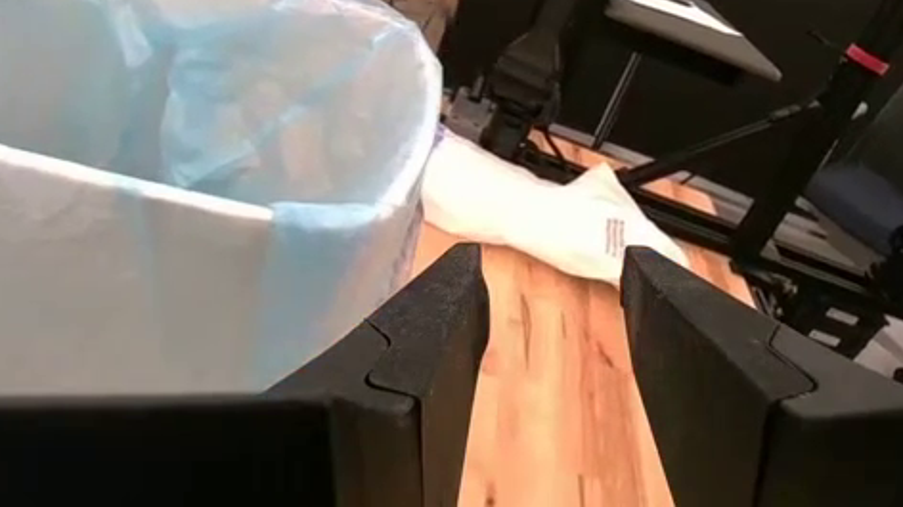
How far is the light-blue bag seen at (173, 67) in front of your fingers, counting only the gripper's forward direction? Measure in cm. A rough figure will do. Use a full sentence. The forward offset of the light-blue bag seen at (173, 67) from the gripper's fingertips along the tool axis is 18 cm.
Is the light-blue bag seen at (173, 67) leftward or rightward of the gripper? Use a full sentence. To grasp the light-blue bag seen at (173, 67), the jaws have to slide left.
